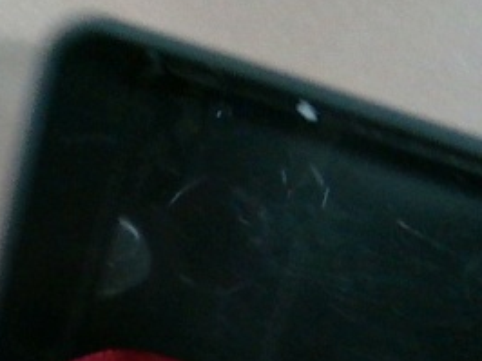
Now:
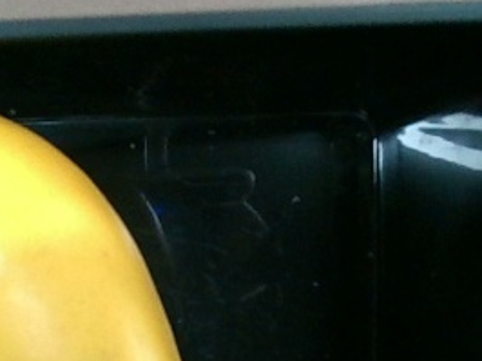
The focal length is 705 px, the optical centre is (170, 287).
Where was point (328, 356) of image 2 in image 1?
out of view
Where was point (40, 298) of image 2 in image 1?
out of view
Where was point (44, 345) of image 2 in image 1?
out of view
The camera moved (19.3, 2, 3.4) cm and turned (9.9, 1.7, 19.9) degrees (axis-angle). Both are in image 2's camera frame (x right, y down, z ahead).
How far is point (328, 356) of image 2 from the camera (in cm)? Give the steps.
Same point in image 1: out of view, so can't triangulate
Depth ≈ 24.2 cm
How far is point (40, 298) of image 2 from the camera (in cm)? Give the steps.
Same point in image 1: out of view, so can't triangulate
Depth ≈ 12.4 cm
